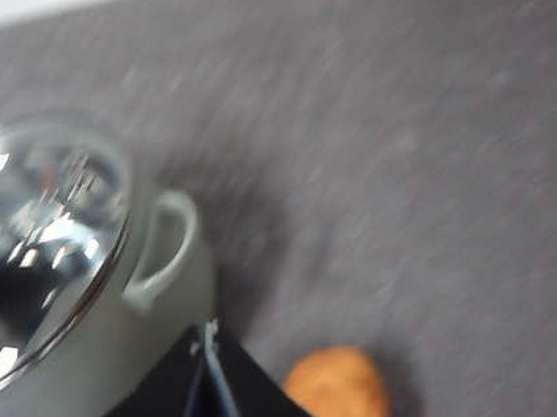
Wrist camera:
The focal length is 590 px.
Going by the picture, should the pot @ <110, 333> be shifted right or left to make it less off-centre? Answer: Right
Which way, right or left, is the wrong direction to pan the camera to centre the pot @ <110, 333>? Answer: Right
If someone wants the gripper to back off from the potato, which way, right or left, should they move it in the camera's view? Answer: Left
